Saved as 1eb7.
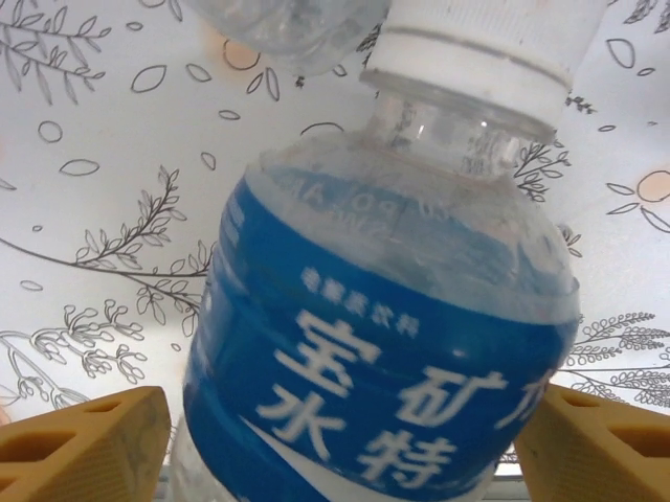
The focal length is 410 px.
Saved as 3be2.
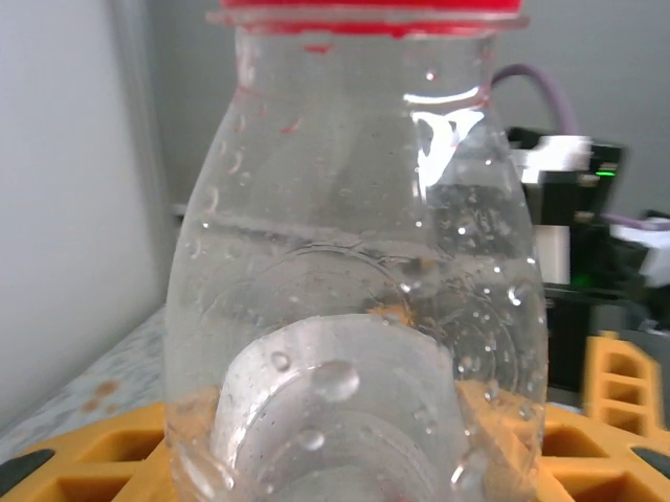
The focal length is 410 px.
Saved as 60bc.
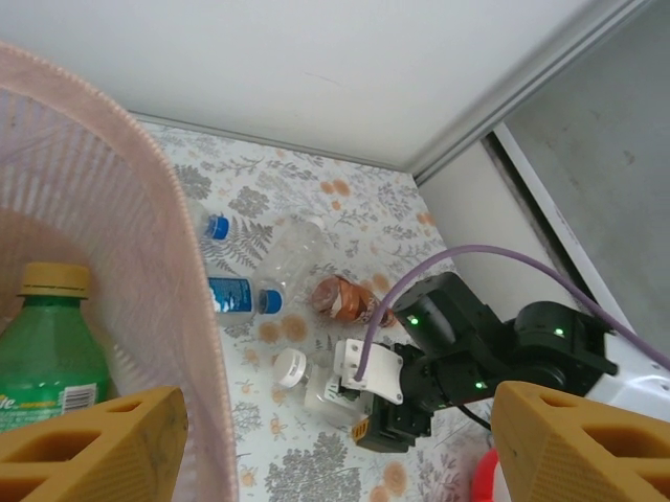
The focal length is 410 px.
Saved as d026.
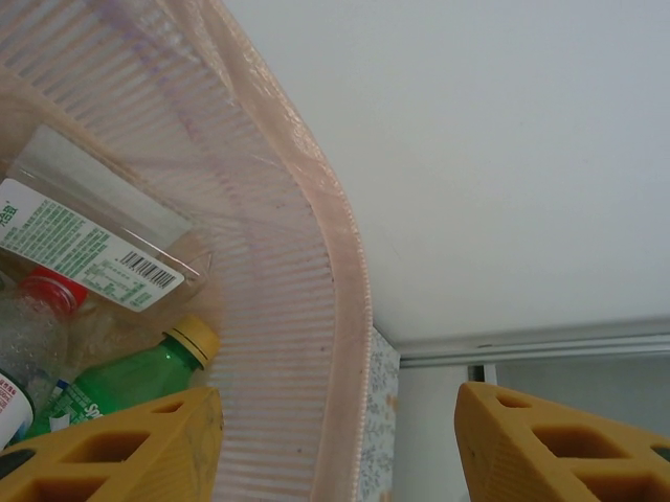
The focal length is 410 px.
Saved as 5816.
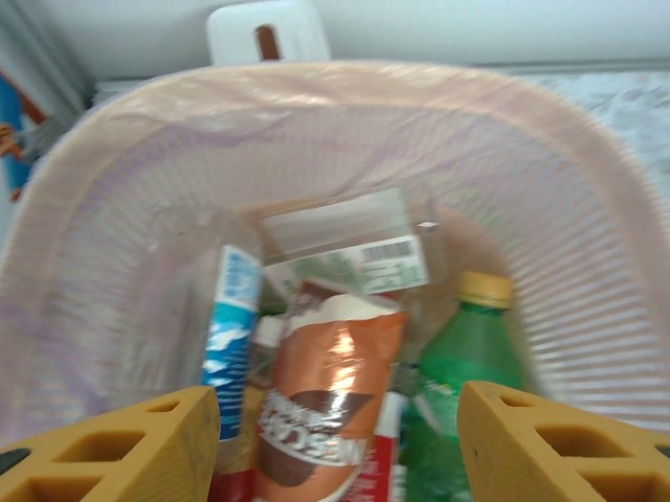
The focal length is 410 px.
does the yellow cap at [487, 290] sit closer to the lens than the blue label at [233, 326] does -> No.
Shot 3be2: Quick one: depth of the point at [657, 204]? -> About 668 millimeters.
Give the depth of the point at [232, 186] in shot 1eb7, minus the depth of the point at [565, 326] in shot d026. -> -828 millimeters.
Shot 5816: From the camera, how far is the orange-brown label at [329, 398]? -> About 183 millimeters.
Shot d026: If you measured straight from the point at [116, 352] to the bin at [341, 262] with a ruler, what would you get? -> About 140 millimeters.
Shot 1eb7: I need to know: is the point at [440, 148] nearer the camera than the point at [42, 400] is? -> Yes.
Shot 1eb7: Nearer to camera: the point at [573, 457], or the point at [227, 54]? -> The point at [573, 457].
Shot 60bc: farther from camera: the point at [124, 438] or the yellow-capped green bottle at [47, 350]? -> The yellow-capped green bottle at [47, 350].
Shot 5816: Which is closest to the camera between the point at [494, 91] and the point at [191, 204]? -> The point at [494, 91].
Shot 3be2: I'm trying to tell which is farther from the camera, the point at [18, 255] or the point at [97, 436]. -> The point at [18, 255].
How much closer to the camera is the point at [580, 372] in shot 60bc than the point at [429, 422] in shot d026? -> 713 millimeters.
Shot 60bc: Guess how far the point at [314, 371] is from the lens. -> About 463 millimeters.
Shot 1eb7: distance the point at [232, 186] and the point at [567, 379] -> About 111 millimeters.
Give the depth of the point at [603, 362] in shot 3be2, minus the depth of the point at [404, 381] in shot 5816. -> -108 millimeters.
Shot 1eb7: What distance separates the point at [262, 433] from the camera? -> About 62 millimeters.
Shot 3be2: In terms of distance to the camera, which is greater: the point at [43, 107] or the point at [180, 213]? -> The point at [180, 213].
